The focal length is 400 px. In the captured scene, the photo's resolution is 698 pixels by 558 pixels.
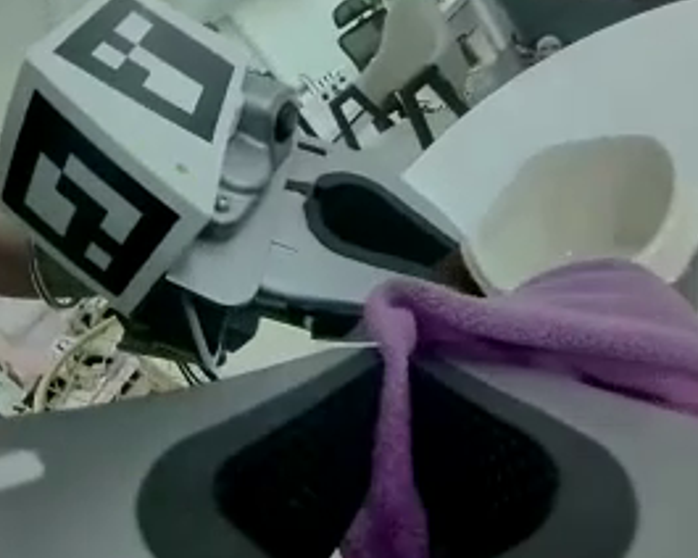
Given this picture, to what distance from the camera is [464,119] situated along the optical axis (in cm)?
41.4

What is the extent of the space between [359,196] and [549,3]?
2198 millimetres

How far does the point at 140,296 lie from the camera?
146 millimetres

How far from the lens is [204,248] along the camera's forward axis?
5.64 inches

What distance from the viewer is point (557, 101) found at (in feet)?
1.052

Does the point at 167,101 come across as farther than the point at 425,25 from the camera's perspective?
No

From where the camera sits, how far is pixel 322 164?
0.180 m

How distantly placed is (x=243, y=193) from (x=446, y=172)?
0.924ft

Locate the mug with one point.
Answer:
[593, 217]

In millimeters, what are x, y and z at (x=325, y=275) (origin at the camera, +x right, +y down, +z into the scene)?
(-9, -1, 160)

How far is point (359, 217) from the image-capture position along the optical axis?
7.63 inches

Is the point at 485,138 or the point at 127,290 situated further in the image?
the point at 485,138

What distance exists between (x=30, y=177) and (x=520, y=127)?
0.372 meters

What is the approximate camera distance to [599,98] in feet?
0.916

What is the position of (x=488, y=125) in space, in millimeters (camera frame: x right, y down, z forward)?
(146, -156, 377)

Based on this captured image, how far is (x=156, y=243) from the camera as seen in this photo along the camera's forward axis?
131 mm

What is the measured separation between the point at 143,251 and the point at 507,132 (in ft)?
1.112

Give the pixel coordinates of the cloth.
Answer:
(612, 338)

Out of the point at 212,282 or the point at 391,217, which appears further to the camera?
the point at 391,217
